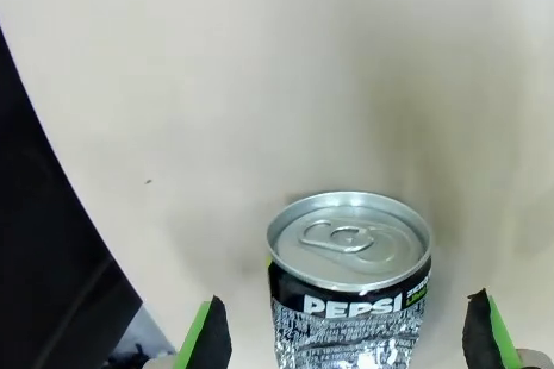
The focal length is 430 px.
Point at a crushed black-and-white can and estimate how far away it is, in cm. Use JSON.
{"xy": [348, 320], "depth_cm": 11.8}
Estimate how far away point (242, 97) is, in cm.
14.2
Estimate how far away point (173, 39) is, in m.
0.137
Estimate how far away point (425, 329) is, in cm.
17.3
